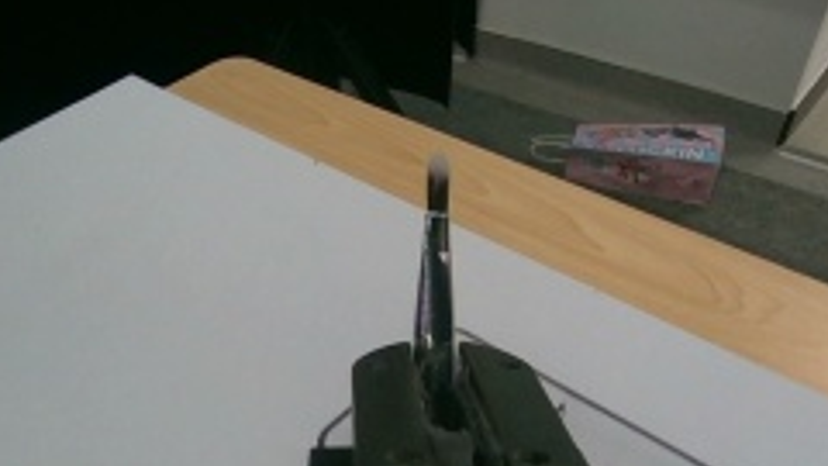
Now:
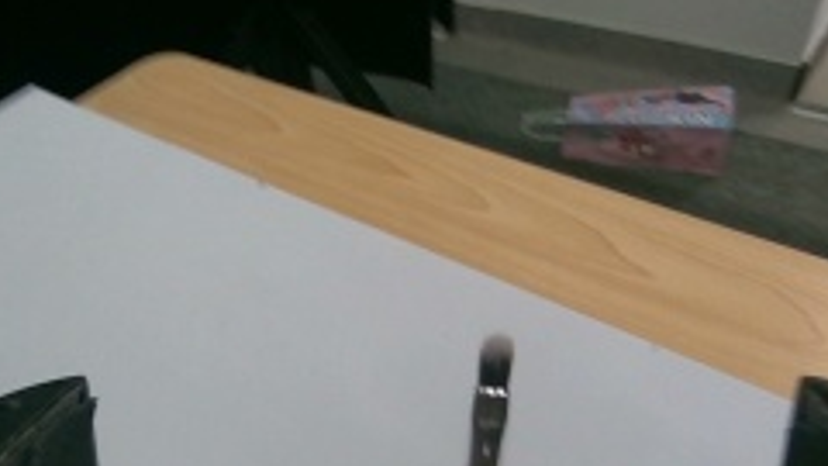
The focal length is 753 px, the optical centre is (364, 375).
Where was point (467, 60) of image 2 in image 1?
[484, 83]
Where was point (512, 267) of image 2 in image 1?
[500, 236]
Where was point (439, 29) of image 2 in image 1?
[461, 53]
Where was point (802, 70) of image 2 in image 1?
[790, 117]
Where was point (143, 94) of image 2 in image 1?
[219, 88]
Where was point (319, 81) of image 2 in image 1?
[345, 91]
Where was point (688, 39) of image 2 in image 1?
[689, 80]
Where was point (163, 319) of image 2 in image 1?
[240, 250]
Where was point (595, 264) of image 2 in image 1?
[562, 238]
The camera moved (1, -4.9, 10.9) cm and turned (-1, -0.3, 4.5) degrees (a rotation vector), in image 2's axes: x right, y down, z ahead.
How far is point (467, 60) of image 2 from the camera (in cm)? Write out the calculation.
Same point in image 1: (484, 83)
Lens distortion: small
With the camera's turn undone = (484, 83) rotated by (1, 0.3, -4.5) degrees = (465, 59)
Disparity in x = 465 - 467 = -2 px, too small to triangulate
Depth: about 166.0 cm
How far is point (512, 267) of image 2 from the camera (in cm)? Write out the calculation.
Same point in image 1: (500, 236)
Lens distortion: small
With the camera's turn undone = (500, 236) rotated by (1, 0.3, -4.5) degrees = (493, 212)
Disparity in y = 212 - 267 = -55 px
Pixels from centre = 212 - 375 = -163 px
Depth = (focal length * move down - pixels from centre * move ahead) / disparity = (753 * (-4.9) - (-163) * 10.9) / (-55) = (-3689.7 - (-1776.7)) / (-55) = -1913 / (-55) = 34.8 cm
